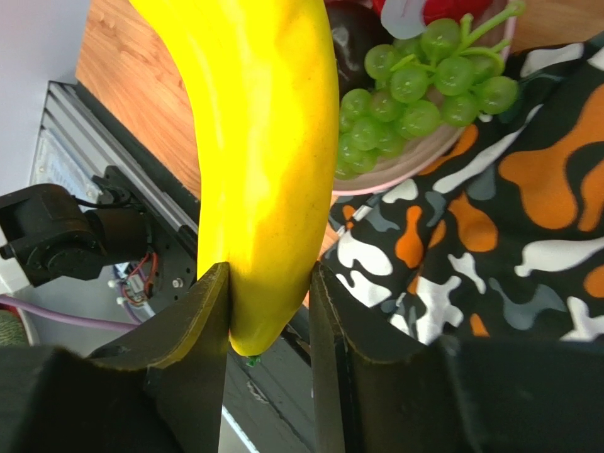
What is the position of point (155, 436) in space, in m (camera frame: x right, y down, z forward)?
(-0.022, 0.032, 0.059)

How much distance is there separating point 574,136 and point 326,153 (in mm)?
145

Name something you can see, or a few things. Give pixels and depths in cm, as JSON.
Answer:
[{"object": "dark fruit", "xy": [352, 38], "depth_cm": 23.2}, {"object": "grapes", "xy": [418, 85], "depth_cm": 21.0}, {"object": "pink plate", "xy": [399, 168], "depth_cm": 26.0}]

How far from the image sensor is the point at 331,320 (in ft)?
0.297

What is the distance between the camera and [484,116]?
222 mm

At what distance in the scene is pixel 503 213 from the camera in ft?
0.757

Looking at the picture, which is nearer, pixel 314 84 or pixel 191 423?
pixel 191 423

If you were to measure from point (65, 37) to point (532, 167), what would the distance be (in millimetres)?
610

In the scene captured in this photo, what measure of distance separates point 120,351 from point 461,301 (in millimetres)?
221

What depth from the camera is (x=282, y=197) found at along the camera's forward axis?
12.3 centimetres

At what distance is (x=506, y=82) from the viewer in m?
0.209

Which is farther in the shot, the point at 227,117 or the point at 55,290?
the point at 55,290

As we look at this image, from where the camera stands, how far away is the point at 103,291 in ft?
1.765

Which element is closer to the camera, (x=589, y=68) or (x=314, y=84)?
(x=314, y=84)

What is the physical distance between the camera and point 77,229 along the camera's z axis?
0.343 meters

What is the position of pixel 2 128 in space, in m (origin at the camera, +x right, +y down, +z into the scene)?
(-0.450, -0.148, 0.566)

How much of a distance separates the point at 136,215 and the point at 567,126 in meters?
0.390

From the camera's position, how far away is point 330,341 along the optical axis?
0.078 metres
